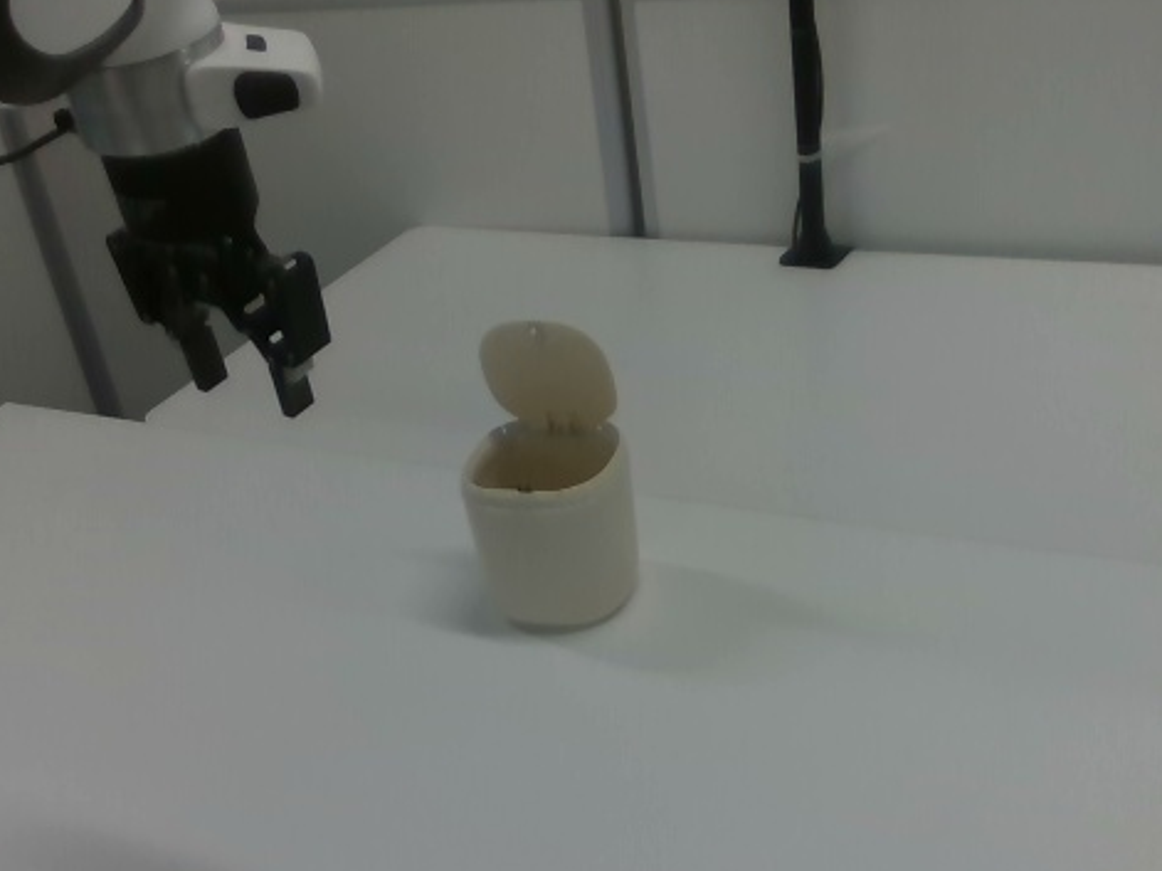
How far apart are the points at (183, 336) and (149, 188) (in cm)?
13.3
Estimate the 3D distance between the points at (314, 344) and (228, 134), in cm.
12.2
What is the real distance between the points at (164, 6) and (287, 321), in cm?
17.4
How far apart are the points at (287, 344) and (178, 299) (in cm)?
7.8
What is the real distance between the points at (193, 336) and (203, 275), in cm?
8.2
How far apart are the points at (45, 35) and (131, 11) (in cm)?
5.3
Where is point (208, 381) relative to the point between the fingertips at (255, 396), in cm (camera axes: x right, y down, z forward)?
-3.2, -1.1, 1.2
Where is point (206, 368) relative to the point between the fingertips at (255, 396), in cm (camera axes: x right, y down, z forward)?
-3.2, -1.8, 0.7
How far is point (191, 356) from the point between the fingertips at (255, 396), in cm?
4.5
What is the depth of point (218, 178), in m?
0.800
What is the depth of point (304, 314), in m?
0.837
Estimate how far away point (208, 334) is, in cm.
91.8
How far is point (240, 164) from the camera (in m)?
0.812
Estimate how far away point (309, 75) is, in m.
0.775
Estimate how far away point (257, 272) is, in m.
0.832
